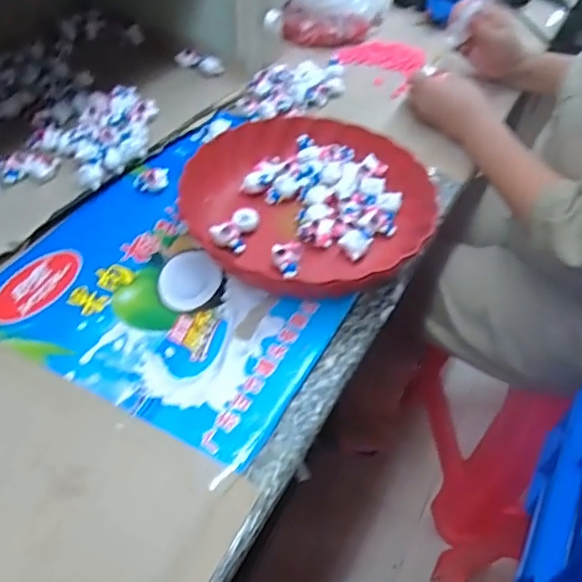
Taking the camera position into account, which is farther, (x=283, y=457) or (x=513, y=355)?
(x=513, y=355)

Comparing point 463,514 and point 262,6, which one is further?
point 463,514

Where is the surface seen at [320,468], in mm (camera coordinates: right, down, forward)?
(53, 318, 1026)

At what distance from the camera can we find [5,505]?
1.288 ft

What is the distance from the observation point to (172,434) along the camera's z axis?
1.415 ft

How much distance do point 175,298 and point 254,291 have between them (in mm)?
72

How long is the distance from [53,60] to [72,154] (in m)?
0.20

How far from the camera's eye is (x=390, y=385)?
1.02 metres

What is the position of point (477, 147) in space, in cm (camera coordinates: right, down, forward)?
(22.0, -17.0, 67.6)

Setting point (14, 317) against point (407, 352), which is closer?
point (14, 317)

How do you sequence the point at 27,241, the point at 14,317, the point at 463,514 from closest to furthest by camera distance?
the point at 14,317 → the point at 27,241 → the point at 463,514

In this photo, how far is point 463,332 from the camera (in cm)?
75.5

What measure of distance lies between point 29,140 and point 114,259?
18.8cm

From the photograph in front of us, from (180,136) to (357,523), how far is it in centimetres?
82.1

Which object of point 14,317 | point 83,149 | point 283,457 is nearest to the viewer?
point 283,457

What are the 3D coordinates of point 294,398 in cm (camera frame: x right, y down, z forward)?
(0.3, 8.8, 46.7)

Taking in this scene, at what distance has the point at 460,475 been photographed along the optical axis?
1.03m

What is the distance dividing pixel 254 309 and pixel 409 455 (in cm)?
77.0

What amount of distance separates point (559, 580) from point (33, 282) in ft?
1.71

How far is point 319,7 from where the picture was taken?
81.9 cm

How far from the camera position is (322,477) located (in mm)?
1033

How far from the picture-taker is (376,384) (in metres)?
1.02

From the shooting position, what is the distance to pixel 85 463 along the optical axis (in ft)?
1.35
